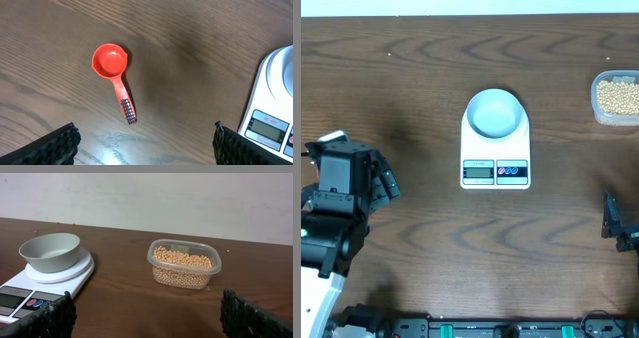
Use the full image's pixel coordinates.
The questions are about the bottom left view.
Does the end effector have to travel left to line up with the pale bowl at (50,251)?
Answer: Yes.
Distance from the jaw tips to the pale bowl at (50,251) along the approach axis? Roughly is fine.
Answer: 27 cm.
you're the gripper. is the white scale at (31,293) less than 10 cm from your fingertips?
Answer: No.
